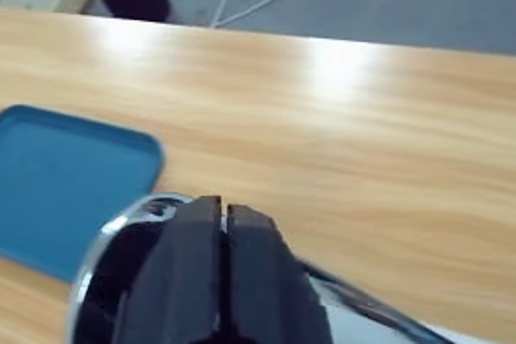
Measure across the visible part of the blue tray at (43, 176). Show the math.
Actual size ≈ 16.5 cm
Edge pixels: (19, 260), (76, 117)
Size in pixels = √((76 − 19)² + (260 − 117)²) = 154 px
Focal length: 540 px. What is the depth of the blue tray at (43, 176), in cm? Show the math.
Depth = focal length × actual size ÷ size in pixels = 540 × 16.5 ÷ 154 = 57.9 cm
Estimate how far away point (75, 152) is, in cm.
56.4
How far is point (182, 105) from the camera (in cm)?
55.4
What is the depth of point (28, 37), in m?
0.682
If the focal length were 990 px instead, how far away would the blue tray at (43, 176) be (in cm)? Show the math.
Depth = focal length × actual size ÷ size in pixels = 990 × 16.5 ÷ 154 = 106.1 cm
